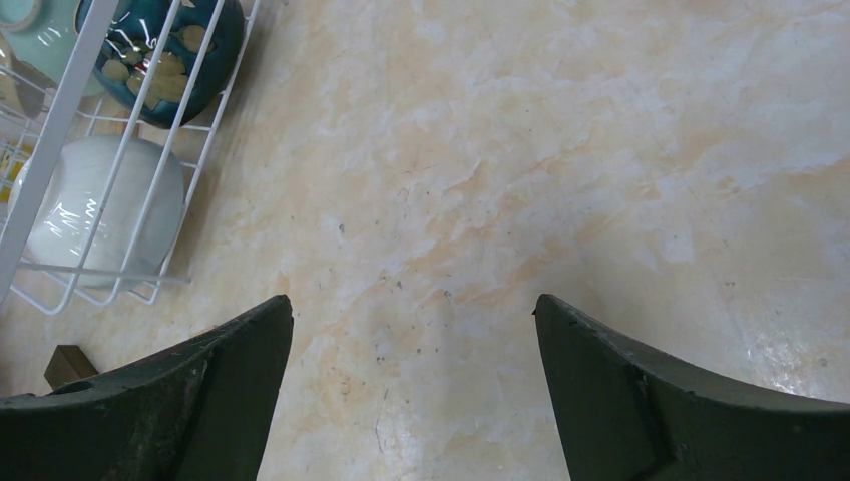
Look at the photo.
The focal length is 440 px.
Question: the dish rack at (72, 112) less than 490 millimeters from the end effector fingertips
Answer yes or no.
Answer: Yes

